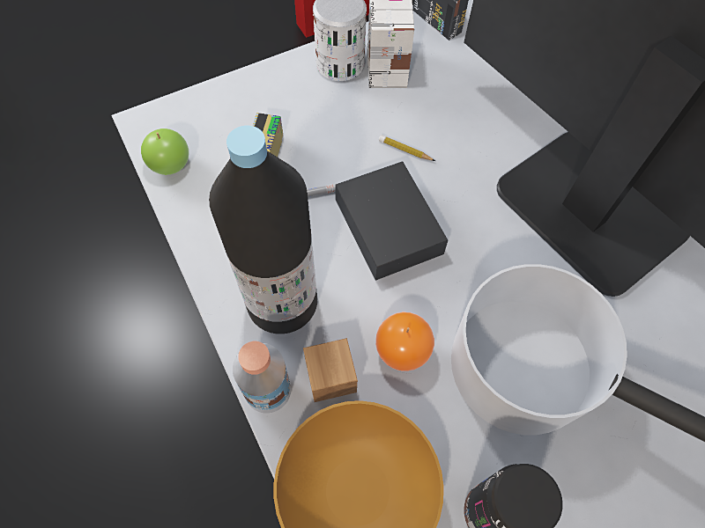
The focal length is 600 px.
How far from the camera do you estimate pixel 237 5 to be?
228.2 cm

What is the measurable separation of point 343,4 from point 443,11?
0.598 feet

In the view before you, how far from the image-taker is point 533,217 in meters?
0.796

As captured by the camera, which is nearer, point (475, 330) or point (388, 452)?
point (388, 452)

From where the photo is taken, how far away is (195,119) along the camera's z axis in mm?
878

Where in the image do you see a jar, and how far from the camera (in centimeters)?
(515, 500), 51.2 centimeters

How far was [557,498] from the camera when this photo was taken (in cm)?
51.4

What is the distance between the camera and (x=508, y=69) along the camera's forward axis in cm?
78.6

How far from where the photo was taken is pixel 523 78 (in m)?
0.772

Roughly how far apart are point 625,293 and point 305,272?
41.5 centimetres

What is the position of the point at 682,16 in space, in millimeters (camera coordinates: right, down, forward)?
(304, -229, 556)

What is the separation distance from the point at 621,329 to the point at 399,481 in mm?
285

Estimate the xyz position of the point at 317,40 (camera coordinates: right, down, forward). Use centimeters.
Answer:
(-5.0, -32.0, 86.3)

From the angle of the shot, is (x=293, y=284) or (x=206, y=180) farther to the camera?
(x=206, y=180)

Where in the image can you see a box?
(389, 42)

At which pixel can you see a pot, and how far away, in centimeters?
(547, 355), 71.5 centimeters

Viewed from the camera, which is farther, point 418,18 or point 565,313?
point 418,18

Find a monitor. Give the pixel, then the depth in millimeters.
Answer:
(638, 144), 646 millimeters

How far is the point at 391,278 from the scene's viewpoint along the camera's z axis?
764mm

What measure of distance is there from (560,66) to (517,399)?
1.290 ft

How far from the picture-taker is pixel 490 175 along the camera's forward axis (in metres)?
0.838
